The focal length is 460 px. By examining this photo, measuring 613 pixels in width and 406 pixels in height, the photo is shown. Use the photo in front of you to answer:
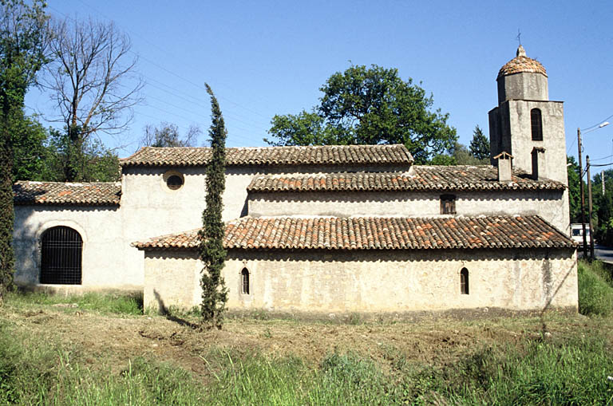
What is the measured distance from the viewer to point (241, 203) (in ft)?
65.0

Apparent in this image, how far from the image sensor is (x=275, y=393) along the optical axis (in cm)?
765

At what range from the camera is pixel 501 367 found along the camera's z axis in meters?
9.12

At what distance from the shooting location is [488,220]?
17.5 metres

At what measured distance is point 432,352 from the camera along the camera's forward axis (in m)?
11.2

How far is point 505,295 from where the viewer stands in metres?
15.6

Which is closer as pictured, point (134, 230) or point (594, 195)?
point (134, 230)

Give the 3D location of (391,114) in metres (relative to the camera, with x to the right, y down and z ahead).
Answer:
(6.91, -7.20, 37.19)

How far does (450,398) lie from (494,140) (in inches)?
705

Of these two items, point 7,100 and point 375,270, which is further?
point 7,100

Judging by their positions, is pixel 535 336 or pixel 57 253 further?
pixel 57 253

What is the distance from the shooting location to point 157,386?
802 cm

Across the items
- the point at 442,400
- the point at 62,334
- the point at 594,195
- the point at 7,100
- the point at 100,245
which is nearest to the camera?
the point at 442,400

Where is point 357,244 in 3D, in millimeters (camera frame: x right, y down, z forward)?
(1745, 1407, 15500)

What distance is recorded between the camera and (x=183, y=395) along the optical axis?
25.6ft

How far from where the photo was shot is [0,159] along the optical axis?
1580cm

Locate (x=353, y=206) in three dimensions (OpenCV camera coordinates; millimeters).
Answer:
(1839, 157, 18016)

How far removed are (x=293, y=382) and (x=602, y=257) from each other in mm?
38439

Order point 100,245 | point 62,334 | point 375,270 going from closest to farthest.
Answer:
point 62,334 → point 375,270 → point 100,245

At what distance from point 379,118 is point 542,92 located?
52.6ft

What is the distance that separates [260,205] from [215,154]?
5718 millimetres

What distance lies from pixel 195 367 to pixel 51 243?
13.2 metres

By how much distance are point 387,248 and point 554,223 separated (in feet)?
25.3
